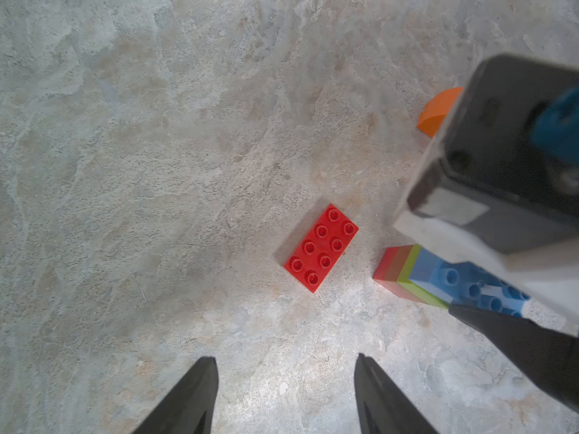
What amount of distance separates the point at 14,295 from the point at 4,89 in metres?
0.152

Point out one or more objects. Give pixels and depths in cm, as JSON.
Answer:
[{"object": "red eight-stud oblong brick", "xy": [320, 248], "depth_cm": 19.1}]

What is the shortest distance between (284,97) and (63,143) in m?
0.184

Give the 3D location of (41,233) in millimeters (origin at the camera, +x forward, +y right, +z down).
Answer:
(182, -189, 11)

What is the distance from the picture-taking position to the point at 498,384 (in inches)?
8.36

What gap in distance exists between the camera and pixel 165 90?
21.1 cm

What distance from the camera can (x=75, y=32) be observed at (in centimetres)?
20.9

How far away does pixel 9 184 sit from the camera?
0.184 meters

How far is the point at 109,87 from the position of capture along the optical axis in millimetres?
206

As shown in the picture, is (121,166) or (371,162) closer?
(121,166)

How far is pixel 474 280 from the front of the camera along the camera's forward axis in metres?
0.146

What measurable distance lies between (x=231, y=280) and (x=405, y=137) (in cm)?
20.2

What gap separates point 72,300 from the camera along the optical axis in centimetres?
17.7

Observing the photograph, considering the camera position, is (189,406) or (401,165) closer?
(189,406)

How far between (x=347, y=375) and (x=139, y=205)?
0.702 ft

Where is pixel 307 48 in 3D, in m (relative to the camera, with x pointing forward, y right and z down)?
(0.235, 0.017, -0.148)

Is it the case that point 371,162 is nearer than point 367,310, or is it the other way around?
point 367,310

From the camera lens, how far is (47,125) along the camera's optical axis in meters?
0.194
